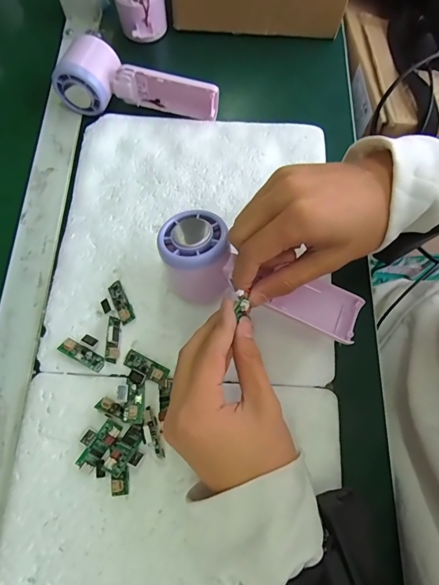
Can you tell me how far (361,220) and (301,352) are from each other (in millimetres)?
130

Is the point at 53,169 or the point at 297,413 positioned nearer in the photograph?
the point at 297,413

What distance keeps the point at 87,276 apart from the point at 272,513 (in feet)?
0.789

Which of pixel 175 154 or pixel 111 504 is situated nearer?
pixel 111 504

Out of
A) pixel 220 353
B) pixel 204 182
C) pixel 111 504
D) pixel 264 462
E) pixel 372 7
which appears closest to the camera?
pixel 264 462

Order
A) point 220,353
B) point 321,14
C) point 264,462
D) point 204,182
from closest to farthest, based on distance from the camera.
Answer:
1. point 264,462
2. point 220,353
3. point 204,182
4. point 321,14

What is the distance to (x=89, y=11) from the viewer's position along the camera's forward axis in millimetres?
448

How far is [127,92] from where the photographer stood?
0.395 metres

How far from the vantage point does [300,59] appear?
46.5cm

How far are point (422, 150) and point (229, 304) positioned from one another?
166mm

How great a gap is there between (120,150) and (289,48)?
0.818 ft

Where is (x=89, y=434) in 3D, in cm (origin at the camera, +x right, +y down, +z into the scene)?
(-10.0, 11.0, 29.2)

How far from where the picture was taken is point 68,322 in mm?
327

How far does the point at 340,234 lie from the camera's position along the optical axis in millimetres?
241

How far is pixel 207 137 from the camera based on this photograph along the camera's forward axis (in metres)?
0.398

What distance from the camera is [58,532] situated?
274 mm

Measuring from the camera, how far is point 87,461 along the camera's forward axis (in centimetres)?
28.3

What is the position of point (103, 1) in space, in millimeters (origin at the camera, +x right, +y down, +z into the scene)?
(-140, -353, 460)

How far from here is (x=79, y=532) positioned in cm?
27.5

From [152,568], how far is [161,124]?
39.6cm

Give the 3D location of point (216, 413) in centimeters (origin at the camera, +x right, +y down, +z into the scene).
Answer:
(-0.2, 7.2, 22.4)

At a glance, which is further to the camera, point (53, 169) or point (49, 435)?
point (53, 169)

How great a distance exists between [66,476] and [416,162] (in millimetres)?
332
